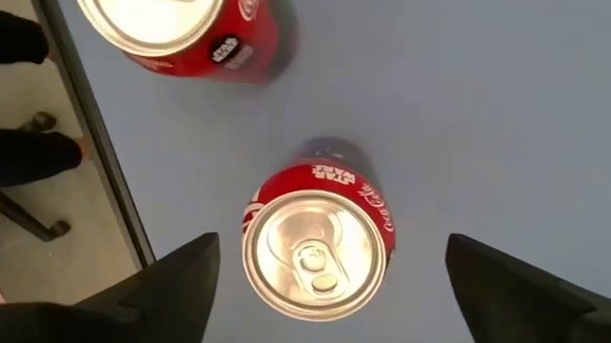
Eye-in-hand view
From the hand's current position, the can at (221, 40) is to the left.
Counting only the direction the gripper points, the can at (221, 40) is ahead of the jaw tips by 3.5 cm.
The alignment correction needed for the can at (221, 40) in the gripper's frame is 4.0 cm to the left and 6.3 cm up.
